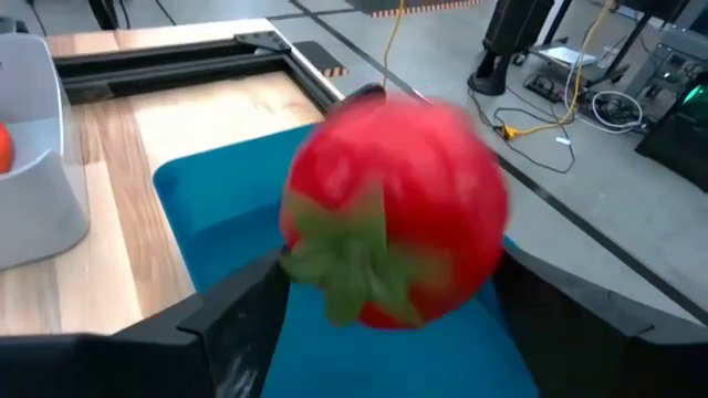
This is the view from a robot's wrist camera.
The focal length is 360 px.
If the orange tomato @ x=6, y=142 and the red tomato-like fruit @ x=394, y=215 were slid sideways until both sat on one line of sight from the camera, which would be hidden behind the other, the red tomato-like fruit @ x=394, y=215 or the orange tomato @ x=6, y=142? Return JSON. -> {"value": "the orange tomato"}
Which word wrongly describes where the orange tomato @ x=6, y=142 is relative to the red tomato-like fruit @ x=394, y=215, left or right? Return JSON. -> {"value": "right"}
With fake shallow focus locked on the nearest part of the scene, which of the orange tomato @ x=6, y=142 or the red tomato-like fruit @ x=394, y=215 would look crisper? Return JSON. -> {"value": "the red tomato-like fruit"}
Does nudging the red tomato-like fruit @ x=394, y=215 on its right side, as the camera sees it, move it farther or closer, relative to the orange tomato @ x=6, y=142? Return JSON. -> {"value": "closer"}
